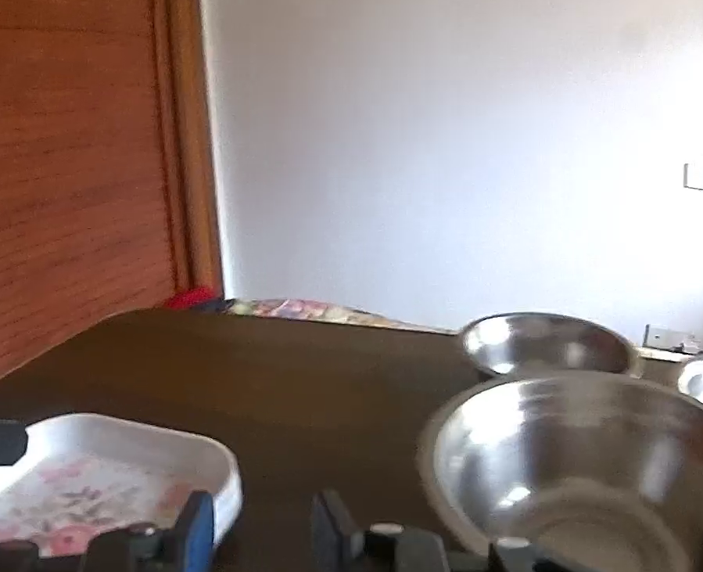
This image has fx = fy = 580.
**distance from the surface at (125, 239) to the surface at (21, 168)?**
31.5 centimeters

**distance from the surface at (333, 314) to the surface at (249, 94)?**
112.2 centimeters

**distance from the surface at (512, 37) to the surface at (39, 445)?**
189.5 centimeters

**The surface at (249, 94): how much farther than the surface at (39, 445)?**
185.4 centimeters

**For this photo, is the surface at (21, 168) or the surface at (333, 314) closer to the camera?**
The surface at (21, 168)

